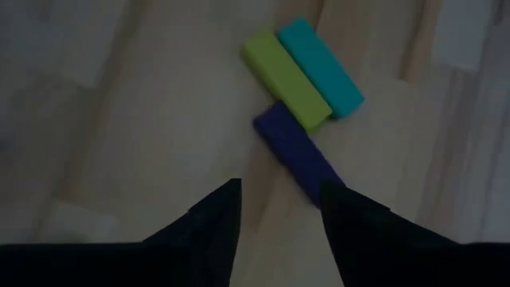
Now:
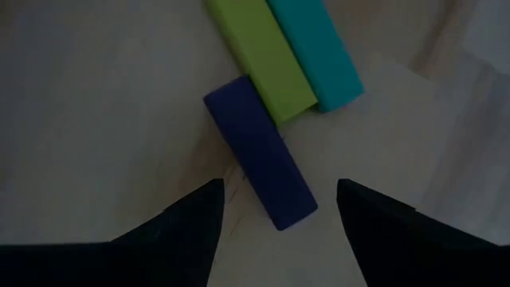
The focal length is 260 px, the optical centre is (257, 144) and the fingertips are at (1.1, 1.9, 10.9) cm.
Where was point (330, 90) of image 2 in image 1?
[339, 101]
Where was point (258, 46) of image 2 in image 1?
[284, 79]
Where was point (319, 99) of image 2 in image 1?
[333, 109]
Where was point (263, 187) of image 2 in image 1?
[304, 178]
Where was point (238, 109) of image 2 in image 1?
[278, 124]
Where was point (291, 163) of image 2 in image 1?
[322, 157]
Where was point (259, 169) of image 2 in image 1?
[299, 165]
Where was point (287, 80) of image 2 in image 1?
[308, 98]
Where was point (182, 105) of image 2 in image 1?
[236, 128]
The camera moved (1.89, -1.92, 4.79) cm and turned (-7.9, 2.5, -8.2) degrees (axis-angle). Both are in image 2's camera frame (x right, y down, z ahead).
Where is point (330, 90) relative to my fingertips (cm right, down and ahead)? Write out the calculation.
In image 1: (339, 101)
Lens distortion: small
Without the rotation = (339, 101) rotated by (7.9, -2.5, 8.2) degrees = (337, 76)
Parallax in y = 76 − 90 = -14 px
Pixels from centre = 76 − 144 = -68 px
Depth = (focal length × move down − pixels from centre × move ahead) / parallax = (260 × (-1.92) − (-68) × 4.79) / (-14) = (-499.2 − (-325.72)) / (-14) = -173.48 / (-14) = 12.4 cm
Right of the camera = (x − centre x) × depth / focal length = (330 − 257) × 12.4 / 260 = 3.5 cm
Down from the camera = (y − centre y) × depth / focal length = (90 − 144) × 12.4 / 260 = -2.6 cm
From the fingertips = (right, down, depth) − fingertips = (3.5, -2.6, 12.4) − (1.1, 1.9, 10.9) = (2.4, -4.5, 1.5) cm
Between the fingers? no
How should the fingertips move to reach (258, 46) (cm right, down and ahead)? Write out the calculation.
In image 1: (284, 79)
Lens distortion: small
Without the rotation = (284, 79) rotated by (7.9, -2.5, 8.2) degrees = (286, 44)
Parallax in x = 286 − 258 = 28 px
Pixels from centre = 286 − 257 = 29 px
Depth = (focal length × move right − pixels from centre × move ahead) / parallax = (260 × 1.89 − 29 × 4.79) / 28 = (491.4 − 138.91) / 28 = 352.49 / 28 = 12.6 cm
Right of the camera = (x − centre x) × depth / focal length = (258 − 257) × 12.6 / 260 = 0.0 cm
Down from the camera = (y − centre y) × depth / focal length = (46 − 144) × 12.6 / 260 = -4.7 cm
From the fingertips = (right, down, depth) − fingertips = (0.0, -4.7, 12.6) − (1.1, 1.9, 10.9) = (-1.1, -6.6, 1.7) cm
Between the fingers? no
